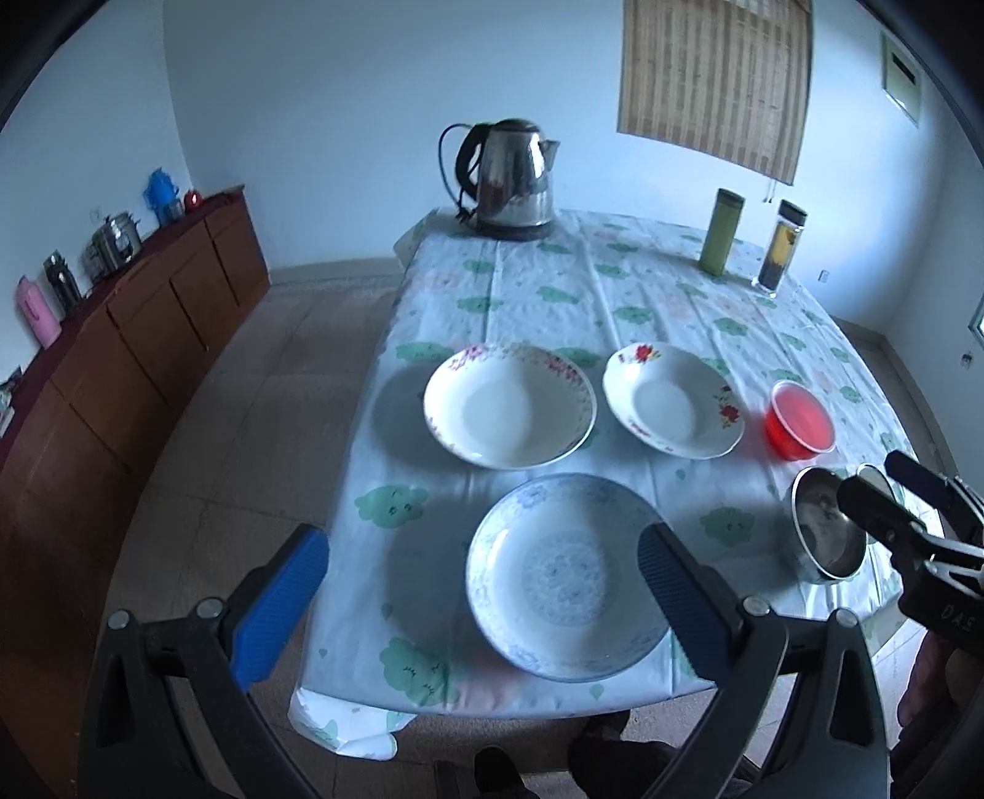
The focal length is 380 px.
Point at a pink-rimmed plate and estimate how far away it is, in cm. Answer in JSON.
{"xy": [511, 412], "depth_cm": 40.1}
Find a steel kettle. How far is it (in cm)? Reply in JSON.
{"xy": [508, 179], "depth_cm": 60.9}
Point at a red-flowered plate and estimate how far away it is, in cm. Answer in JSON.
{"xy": [674, 400], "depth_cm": 41.1}
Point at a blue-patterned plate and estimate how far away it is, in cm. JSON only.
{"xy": [566, 578], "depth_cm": 28.4}
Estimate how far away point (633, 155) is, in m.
1.481
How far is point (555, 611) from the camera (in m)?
0.267
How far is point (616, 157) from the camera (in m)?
1.511
